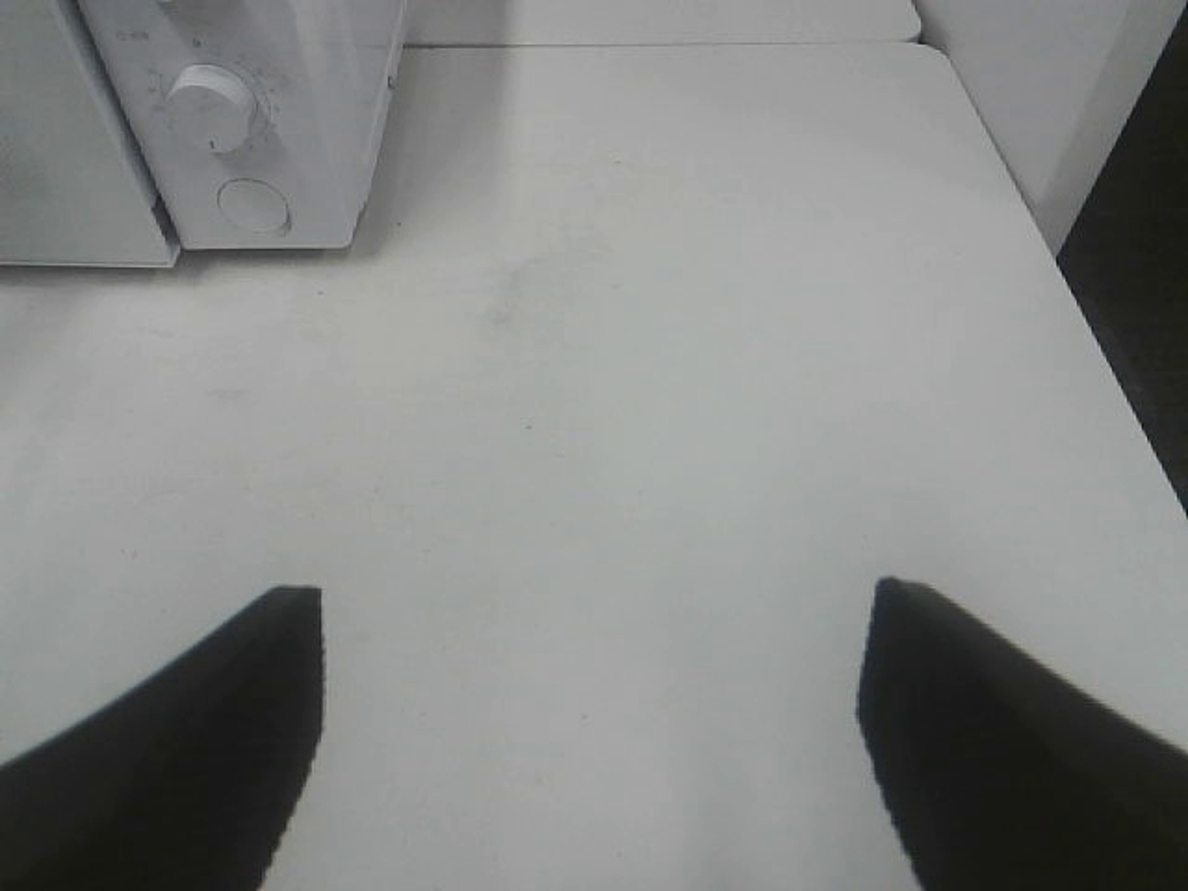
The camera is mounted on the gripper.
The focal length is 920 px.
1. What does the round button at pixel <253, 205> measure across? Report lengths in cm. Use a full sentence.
The real-world width of the round button at pixel <253, 205> is close to 3.7 cm.
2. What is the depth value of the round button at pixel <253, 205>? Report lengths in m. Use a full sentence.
From where the picture was taken, the round button at pixel <253, 205> is about 0.493 m away.
